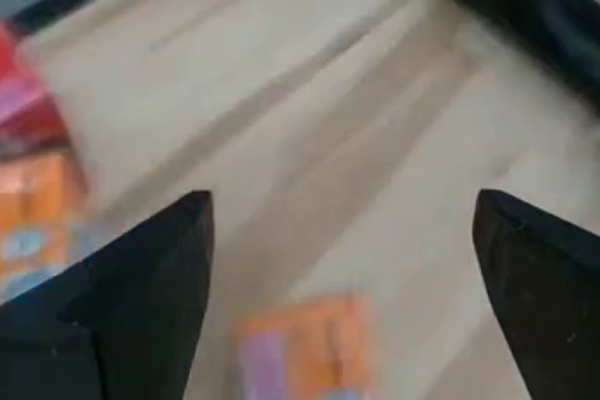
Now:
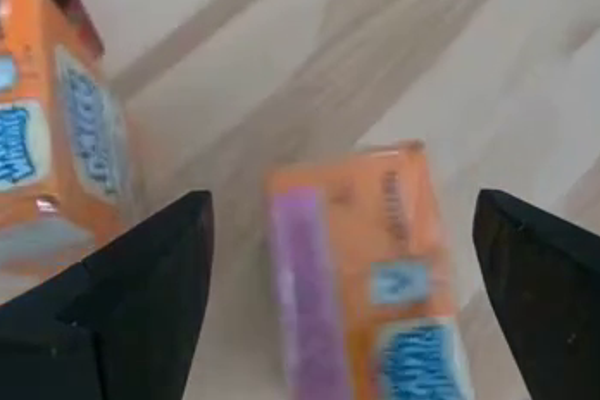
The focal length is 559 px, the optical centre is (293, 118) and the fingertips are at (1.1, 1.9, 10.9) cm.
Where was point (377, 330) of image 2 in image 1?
out of view
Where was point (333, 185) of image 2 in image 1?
[290, 328]
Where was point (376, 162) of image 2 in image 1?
[322, 313]
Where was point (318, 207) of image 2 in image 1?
[277, 346]
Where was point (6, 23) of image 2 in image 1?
[35, 201]
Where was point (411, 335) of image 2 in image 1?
out of view
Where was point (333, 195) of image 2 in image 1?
[289, 337]
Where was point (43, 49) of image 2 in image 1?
[62, 219]
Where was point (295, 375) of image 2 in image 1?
out of view
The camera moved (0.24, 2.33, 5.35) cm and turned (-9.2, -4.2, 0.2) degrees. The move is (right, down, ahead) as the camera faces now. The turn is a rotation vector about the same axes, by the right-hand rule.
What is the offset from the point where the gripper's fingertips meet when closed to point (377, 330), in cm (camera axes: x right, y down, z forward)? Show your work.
Match in image 1: out of view, so can't triangulate
Depth ≈ 12.9 cm
Right of the camera = (x − centre x) × depth / focal length = (377 − 293) × 12.9 / 559 = 1.9 cm
Down from the camera = (y − centre y) × depth / focal length = (330 − 118) × 12.9 / 559 = 4.9 cm
Offset = (right, down, depth) − fingertips = (1.9, 4.9, 12.9) − (1.1, 1.9, 10.9) = (0.8, 3.0, 2.0) cm
Between the fingers? no
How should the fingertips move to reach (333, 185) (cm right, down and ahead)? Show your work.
Match in image 1: (290, 328)
Lens distortion: small
Corrected for the turn = (290, 328) rotated by (9.2, 4.2, -0.2) degrees = (331, 231)
Parallax in y = 231 − 185 = 46 px
Pixels from centre = 231 − 118 = 113 px
Depth = (focal length × move down − pixels from centre × move ahead) / parallax = (559 × 2.33 − 113 × 5.35) / 46 = (1302.47 − 604.55) / 46 = 697.92 / 46 = 15.2 cm
Right of the camera = (x − centre x) × depth / focal length = (333 − 293) × 15.2 / 559 = 1.1 cm
Down from the camera = (y − centre y) × depth / focal length = (185 − 118) × 15.2 / 559 = 1.8 cm
Offset = (right, down, depth) − fingertips = (1.1, 1.8, 15.2) − (1.1, 1.9, 10.9) = (0.0, -0.1, 4.3) cm
Between the fingers? no
